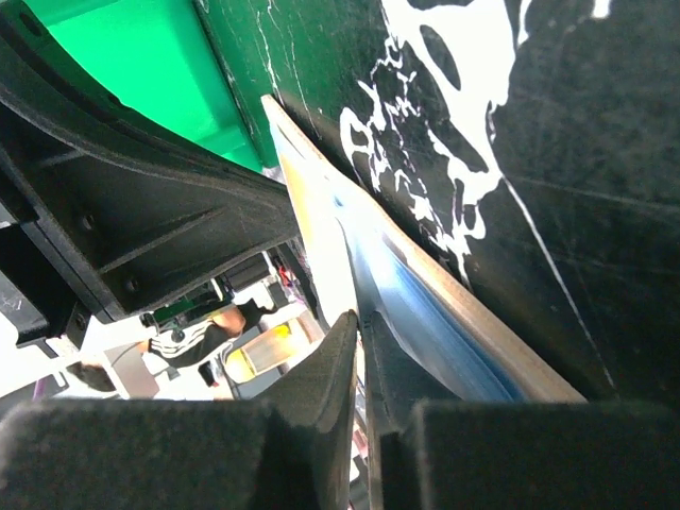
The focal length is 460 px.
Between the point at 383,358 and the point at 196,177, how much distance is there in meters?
0.099

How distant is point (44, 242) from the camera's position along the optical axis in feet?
0.497

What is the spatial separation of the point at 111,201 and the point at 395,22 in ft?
0.428

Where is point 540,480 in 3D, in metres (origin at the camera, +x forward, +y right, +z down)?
(0.029, 0.013, 0.015)

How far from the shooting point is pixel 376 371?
0.303 ft

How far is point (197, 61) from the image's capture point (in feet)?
0.780

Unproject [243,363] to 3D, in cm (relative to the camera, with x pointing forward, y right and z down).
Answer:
(93.8, -19.3, 22.0)

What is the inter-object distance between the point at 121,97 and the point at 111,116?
0.080m

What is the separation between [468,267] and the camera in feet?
0.272

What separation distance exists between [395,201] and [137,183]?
0.101 m

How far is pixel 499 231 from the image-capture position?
2.64 inches

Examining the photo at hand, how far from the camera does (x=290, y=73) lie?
130 millimetres

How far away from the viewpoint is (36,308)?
152 millimetres

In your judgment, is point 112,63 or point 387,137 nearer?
point 387,137

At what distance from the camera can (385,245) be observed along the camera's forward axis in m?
0.109

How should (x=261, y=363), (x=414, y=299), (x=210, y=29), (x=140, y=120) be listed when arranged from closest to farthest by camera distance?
(x=414, y=299)
(x=140, y=120)
(x=210, y=29)
(x=261, y=363)

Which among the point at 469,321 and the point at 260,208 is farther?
the point at 260,208

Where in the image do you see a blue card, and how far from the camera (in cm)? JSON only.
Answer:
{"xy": [424, 319], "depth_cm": 10.7}
